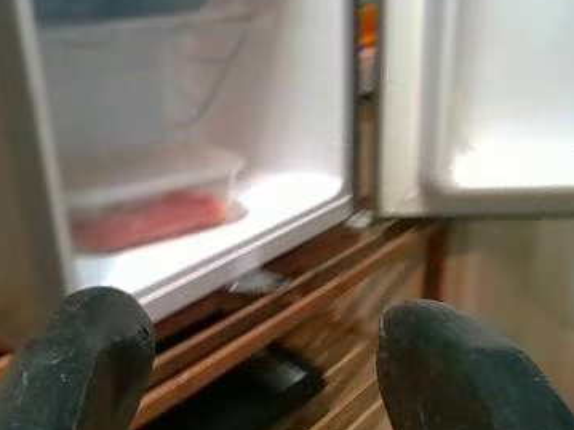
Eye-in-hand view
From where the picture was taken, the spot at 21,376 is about 67 millimetres away.
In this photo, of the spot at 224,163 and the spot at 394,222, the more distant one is the spot at 394,222.
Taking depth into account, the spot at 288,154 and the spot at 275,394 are 261 millimetres apart.
